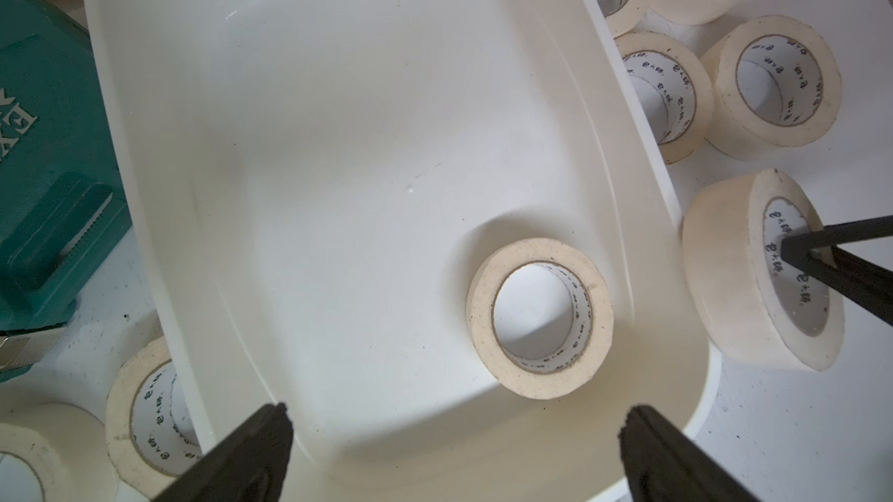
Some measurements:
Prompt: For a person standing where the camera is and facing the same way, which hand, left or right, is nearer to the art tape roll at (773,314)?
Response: right

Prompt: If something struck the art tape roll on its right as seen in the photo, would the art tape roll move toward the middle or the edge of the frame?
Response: the middle

